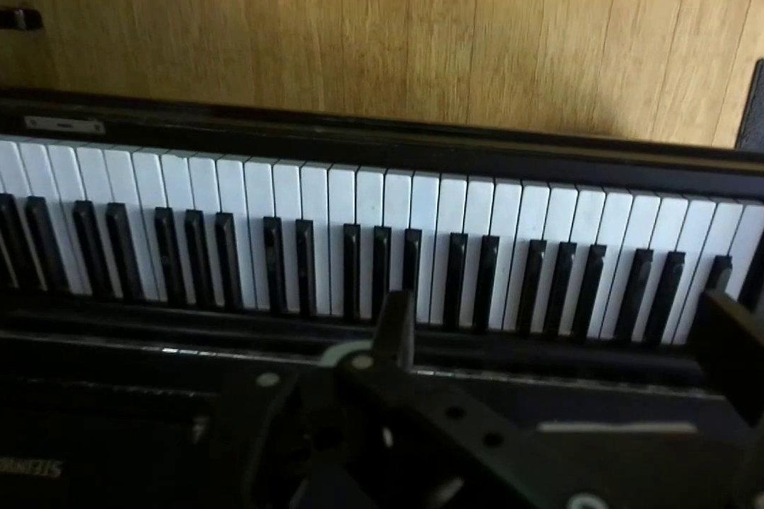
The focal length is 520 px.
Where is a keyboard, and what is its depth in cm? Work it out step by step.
Pixel: (178, 207)
Opposite edges: (430, 331), (447, 127)
Apparent size = sqrt((447 - 430)^2 + (331 - 127)^2) = 205 px
True size ≈ 19.2 cm
Distance = focal length * true size / apparent size = 520 * 19.2 / 205 = 48.7 cm
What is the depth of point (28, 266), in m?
0.486
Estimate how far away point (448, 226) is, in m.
0.454
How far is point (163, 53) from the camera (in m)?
1.145
